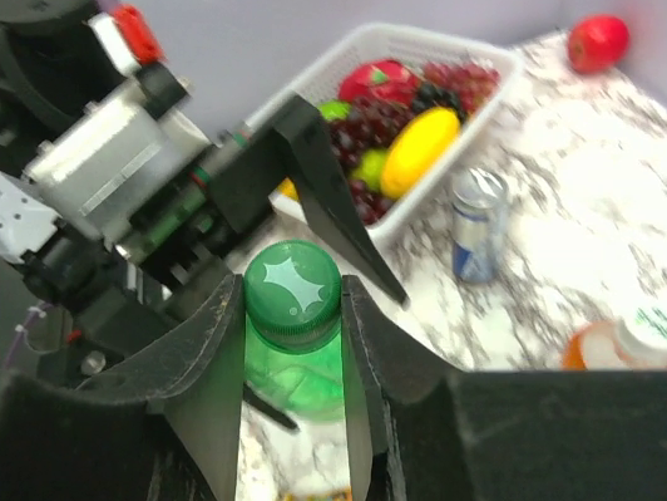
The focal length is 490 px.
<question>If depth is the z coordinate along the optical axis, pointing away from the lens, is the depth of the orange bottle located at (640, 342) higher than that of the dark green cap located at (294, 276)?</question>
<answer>Yes</answer>
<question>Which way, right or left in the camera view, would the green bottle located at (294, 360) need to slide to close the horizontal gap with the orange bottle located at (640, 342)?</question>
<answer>Right</answer>
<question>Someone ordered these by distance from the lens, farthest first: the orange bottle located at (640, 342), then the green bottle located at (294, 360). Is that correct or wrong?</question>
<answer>Correct</answer>
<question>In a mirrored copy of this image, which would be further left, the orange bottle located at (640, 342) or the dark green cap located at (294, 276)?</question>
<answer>The orange bottle</answer>
